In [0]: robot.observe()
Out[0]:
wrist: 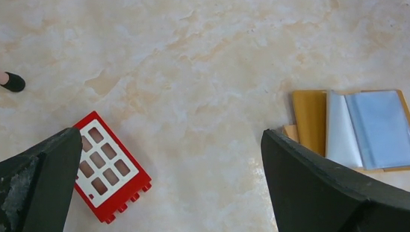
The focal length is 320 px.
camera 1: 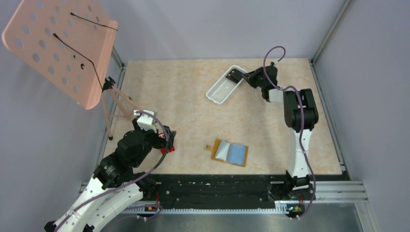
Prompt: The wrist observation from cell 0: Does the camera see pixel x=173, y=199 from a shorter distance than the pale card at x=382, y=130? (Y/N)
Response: Y

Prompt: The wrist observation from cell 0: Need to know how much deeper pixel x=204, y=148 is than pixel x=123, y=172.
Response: The gap is 58 millimeters.

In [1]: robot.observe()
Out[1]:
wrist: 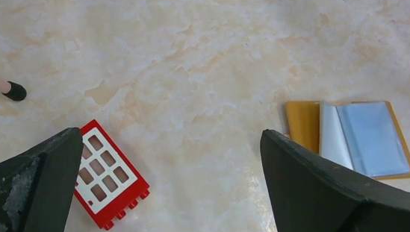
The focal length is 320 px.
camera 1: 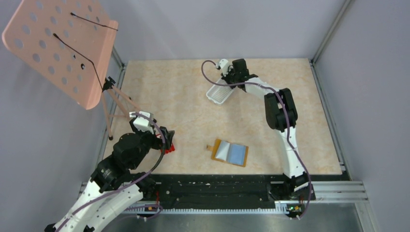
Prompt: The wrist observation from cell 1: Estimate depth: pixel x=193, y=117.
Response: I'd say 404 millimeters.

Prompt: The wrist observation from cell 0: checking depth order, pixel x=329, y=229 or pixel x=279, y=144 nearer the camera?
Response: That would be pixel x=329, y=229.

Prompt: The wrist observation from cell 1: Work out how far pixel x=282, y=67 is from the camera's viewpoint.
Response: The depth is 456 millimeters.

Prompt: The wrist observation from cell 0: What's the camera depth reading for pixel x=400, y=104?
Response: 433 millimeters, roughly.

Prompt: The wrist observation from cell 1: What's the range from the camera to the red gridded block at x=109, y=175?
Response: It's about 327 millimeters away.

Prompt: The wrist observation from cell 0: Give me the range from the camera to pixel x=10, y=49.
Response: Somewhere near 365 millimeters.

